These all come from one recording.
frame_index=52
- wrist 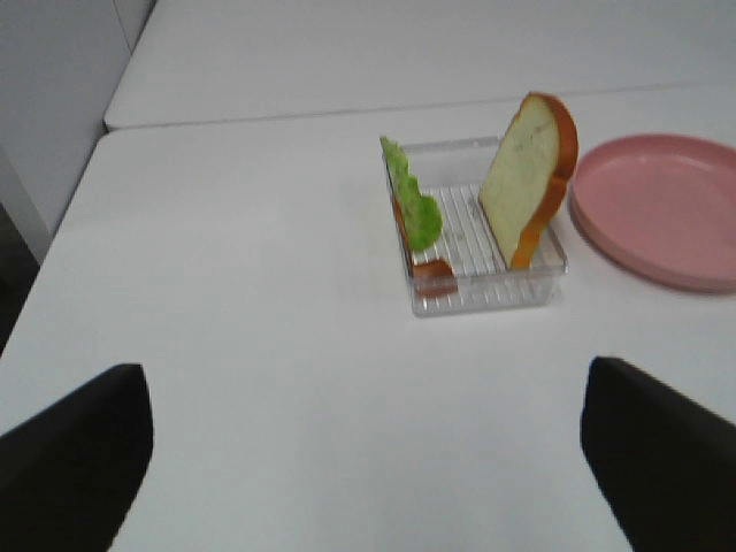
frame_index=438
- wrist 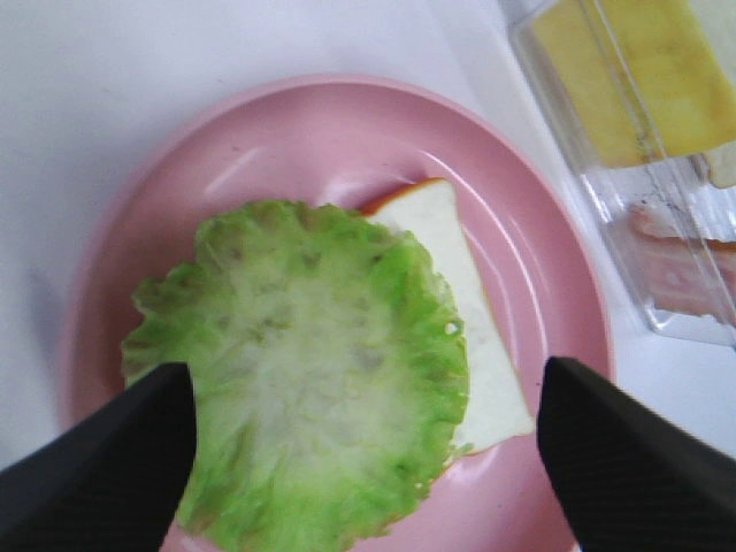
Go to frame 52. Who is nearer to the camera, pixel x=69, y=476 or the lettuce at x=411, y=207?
It looks like pixel x=69, y=476 is nearer.
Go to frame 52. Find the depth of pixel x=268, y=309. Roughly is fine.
Pixel x=268, y=309 sits about 0.50m away.
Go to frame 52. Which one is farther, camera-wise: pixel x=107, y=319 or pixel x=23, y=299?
Pixel x=23, y=299 sits farther back.
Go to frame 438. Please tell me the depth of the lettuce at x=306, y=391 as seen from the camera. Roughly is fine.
Around 0.18m.
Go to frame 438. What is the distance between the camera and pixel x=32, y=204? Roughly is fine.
Depth: 0.18m.
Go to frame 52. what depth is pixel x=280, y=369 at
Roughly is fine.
I'd say 0.46m.
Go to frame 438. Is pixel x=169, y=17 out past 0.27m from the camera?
no
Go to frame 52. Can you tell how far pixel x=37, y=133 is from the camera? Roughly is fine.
Estimated at 0.58m.
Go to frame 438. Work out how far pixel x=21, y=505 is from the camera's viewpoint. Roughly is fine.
Roughly 0.07m.
